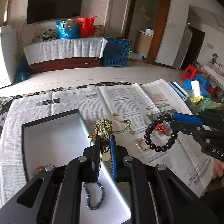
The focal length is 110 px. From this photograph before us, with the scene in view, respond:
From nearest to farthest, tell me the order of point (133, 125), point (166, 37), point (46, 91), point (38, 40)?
point (133, 125), point (46, 91), point (38, 40), point (166, 37)

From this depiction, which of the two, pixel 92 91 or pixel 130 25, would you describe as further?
pixel 130 25

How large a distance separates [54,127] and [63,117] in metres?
0.040

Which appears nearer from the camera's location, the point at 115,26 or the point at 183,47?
the point at 115,26

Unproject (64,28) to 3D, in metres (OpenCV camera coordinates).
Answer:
(-0.583, -1.090, 0.954)

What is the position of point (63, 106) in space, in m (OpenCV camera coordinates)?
(-0.159, -0.018, 0.325)

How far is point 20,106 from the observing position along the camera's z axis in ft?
0.929

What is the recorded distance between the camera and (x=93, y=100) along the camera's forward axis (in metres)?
0.368

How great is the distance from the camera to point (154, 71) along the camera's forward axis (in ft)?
6.713

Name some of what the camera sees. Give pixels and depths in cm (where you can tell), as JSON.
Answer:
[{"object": "blue bead bracelet", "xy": [95, 196]}, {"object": "red bead ornament", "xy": [160, 128], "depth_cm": 32.3}, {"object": "gold knotted cord pendant", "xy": [103, 126]}]

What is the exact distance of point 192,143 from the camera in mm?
303

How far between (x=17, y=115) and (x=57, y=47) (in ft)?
4.314

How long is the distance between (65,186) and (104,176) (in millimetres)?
183

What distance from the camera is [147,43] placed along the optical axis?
2.340 metres

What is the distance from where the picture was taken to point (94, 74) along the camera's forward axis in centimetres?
143.7

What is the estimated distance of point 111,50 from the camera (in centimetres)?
148.2

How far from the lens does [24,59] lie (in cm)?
109.2

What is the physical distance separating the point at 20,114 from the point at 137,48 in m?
3.386
